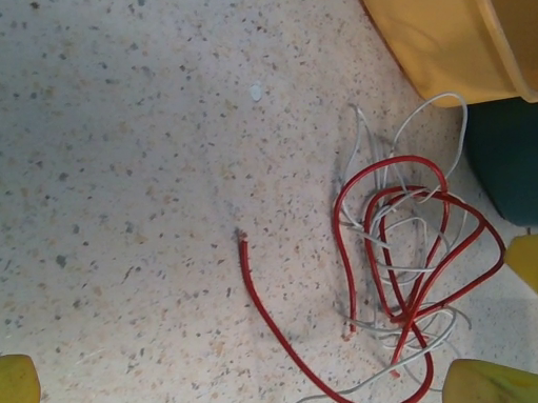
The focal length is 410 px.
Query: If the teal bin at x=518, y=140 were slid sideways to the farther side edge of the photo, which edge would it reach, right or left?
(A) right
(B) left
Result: (B)
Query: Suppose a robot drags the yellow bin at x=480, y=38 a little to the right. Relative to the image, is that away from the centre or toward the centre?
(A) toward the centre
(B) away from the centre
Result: (B)
